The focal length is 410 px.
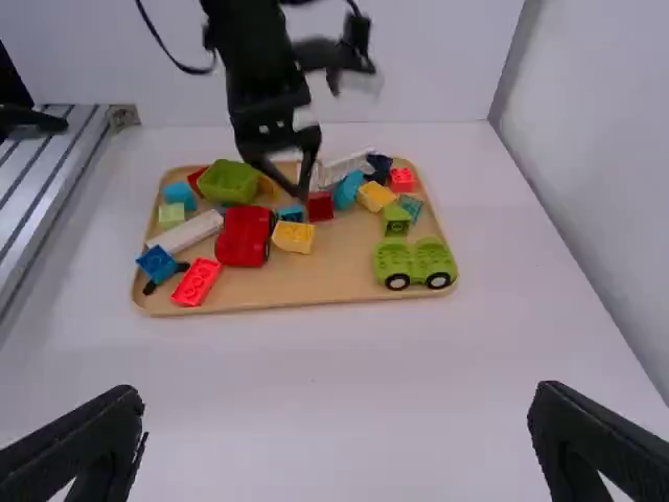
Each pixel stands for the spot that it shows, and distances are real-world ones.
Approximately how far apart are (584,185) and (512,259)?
147 millimetres

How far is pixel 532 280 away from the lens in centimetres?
50.6

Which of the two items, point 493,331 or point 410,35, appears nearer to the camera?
point 493,331

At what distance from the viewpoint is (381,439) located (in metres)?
0.370

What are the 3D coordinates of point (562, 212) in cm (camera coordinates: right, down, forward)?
(33.1, -6.3, 59.5)

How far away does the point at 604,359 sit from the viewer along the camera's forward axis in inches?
17.13

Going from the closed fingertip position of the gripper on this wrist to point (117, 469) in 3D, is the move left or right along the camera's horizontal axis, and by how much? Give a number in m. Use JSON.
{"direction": "left", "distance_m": 0.046}

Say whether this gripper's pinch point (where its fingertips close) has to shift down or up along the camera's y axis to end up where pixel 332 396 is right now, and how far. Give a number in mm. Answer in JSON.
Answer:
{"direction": "down", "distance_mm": 101}

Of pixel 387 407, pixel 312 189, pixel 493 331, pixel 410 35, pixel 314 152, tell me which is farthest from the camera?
pixel 410 35

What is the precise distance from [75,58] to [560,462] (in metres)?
0.782

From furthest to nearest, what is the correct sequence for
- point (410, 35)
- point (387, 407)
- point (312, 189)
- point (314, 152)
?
point (410, 35) > point (312, 189) > point (387, 407) > point (314, 152)

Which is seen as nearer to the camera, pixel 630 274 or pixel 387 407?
pixel 387 407

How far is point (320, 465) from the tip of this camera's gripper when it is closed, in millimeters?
298

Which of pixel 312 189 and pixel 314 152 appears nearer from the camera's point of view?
pixel 314 152

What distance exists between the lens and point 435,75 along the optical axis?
2.286ft

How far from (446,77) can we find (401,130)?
0.114 m

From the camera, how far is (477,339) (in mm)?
445

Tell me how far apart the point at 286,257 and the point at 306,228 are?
44mm

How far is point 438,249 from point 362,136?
0.305 metres

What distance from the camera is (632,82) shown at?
0.465m

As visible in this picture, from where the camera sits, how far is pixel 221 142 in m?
0.685

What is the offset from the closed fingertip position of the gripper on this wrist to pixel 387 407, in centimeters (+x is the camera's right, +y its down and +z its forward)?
(4.8, 11.0, 29.6)

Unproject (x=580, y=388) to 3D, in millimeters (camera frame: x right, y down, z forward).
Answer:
(248, 134, 412)

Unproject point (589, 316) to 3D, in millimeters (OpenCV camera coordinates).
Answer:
(294, 70, 473)

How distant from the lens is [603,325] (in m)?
0.465

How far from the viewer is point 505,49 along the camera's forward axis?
67.5cm

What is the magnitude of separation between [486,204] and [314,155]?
1.131 feet
